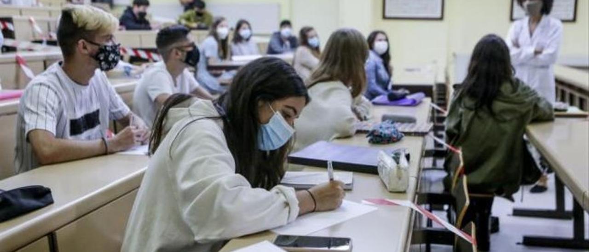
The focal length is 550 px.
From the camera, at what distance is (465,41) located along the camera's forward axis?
7.15 m

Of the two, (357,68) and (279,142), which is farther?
(357,68)

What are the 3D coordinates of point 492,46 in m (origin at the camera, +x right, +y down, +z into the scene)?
(0.99, -0.40, 2.73)

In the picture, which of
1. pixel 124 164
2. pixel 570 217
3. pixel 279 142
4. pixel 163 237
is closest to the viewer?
pixel 163 237

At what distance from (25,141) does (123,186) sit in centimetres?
49

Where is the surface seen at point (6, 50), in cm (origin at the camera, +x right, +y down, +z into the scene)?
(-191, -50, 363)

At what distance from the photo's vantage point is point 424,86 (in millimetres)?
5055

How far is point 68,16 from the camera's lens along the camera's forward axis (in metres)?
1.99

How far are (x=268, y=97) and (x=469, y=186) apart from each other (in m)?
1.77

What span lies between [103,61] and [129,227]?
94cm

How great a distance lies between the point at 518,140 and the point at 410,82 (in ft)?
8.64

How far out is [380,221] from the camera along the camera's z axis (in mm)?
1322

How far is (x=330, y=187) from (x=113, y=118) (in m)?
1.33

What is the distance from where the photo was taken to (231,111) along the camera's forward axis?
1.35 meters

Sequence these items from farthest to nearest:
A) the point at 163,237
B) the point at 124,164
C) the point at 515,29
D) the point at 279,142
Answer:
the point at 515,29, the point at 124,164, the point at 279,142, the point at 163,237

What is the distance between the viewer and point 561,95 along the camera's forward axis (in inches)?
193

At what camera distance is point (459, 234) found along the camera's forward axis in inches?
53.6

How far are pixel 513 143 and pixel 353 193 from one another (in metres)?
1.54

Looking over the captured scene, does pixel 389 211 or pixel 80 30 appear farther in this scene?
pixel 80 30

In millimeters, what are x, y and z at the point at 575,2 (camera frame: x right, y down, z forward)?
(3494, -1528, 6773)

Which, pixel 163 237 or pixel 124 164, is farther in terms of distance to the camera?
pixel 124 164

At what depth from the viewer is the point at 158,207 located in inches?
48.9

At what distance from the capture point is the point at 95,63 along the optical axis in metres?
2.03
